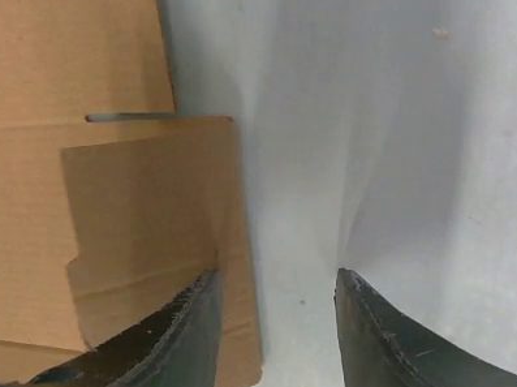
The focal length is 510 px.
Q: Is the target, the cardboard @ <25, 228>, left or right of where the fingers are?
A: left
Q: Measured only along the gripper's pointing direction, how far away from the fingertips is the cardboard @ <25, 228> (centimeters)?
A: around 3.2 cm
